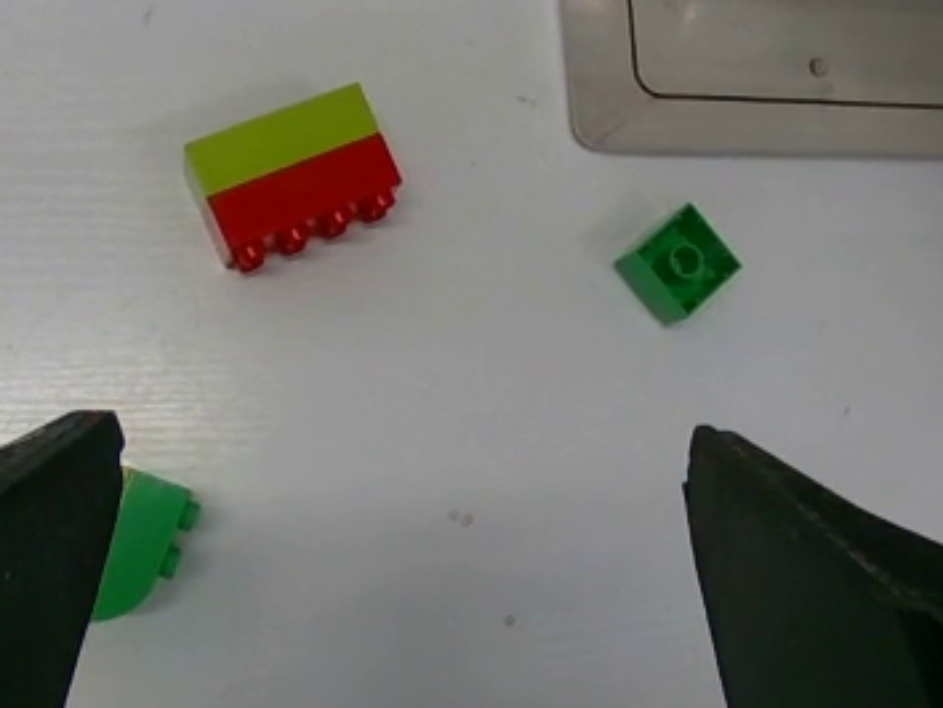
Prompt: Measuring x from the photo's centre, increasing to the right, is the green brick at column 685, row 262's horizontal error positive or negative?
Response: positive

Prompt: If the camera were pointing due north, would the green brick at column 685, row 262 be west or east of the yellow-green brick at column 336, row 118?
Response: east

